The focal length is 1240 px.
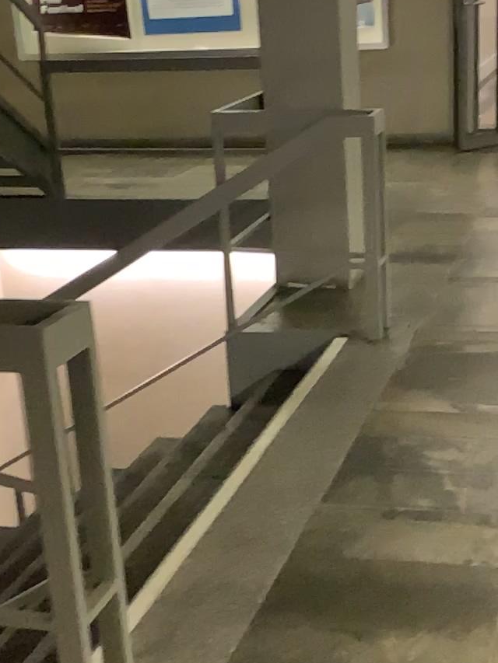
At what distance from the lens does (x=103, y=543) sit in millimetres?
2469

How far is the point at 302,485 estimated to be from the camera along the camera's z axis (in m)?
3.75

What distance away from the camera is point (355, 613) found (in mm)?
2965

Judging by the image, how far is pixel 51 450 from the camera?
2.38 m

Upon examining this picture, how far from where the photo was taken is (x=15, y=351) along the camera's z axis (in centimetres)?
231

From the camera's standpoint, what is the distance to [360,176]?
4921mm

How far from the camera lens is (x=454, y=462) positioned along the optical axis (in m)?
3.83

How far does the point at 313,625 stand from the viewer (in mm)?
2926

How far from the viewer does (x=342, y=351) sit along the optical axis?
16.3ft
